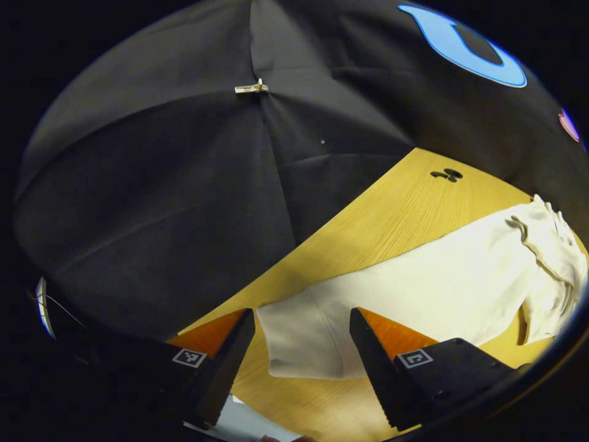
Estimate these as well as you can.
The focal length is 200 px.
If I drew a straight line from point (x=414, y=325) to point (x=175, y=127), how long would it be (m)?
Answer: approx. 0.557 m
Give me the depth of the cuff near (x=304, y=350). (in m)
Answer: approx. 0.159 m
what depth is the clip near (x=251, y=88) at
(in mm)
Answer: approx. 379 mm
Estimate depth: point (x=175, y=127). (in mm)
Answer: approx. 320 mm
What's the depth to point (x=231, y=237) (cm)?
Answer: approx. 52.1 cm
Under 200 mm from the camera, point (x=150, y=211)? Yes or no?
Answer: no
